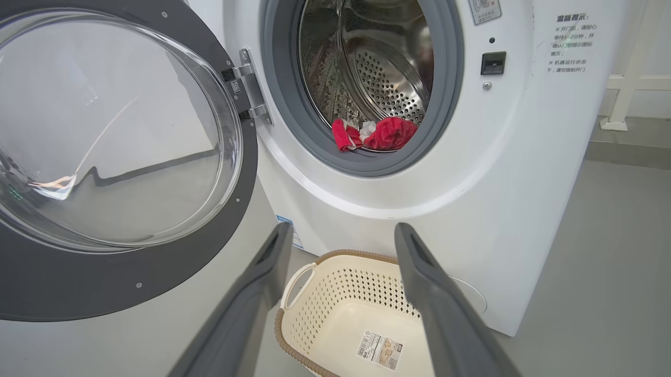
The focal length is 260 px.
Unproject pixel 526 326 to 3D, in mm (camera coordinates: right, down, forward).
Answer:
(366, 222, 482)

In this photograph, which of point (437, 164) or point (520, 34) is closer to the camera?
point (520, 34)

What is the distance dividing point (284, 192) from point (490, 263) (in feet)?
1.452

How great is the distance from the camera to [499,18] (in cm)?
23.7

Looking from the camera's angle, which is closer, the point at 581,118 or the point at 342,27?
the point at 581,118

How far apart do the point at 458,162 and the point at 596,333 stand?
43.4 centimetres

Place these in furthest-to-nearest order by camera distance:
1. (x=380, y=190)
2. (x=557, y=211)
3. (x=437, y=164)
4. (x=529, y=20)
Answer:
(x=380, y=190) → (x=437, y=164) → (x=557, y=211) → (x=529, y=20)

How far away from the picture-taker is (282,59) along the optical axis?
45.4 cm

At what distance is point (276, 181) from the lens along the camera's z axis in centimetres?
61.4

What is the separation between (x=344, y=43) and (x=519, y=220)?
25.74 inches

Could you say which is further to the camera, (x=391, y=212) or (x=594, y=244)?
(x=594, y=244)

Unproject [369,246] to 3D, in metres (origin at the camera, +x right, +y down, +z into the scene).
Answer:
(0.073, 0.076, 0.542)

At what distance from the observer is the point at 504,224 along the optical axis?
1.104ft

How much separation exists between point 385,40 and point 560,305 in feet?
2.351

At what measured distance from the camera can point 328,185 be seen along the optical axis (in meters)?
0.534

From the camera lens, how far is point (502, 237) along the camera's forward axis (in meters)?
0.350

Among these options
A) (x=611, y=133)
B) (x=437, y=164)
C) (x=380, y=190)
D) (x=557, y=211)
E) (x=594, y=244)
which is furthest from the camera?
(x=611, y=133)

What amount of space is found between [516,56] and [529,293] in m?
0.325

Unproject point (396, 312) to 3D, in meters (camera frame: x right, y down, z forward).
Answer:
(0.131, 0.219, 0.554)

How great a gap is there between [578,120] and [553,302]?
1.444ft

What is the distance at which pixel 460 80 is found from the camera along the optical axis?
0.289m

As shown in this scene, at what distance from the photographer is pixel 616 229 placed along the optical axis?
2.009 ft

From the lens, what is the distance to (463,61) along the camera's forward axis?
27.7 centimetres
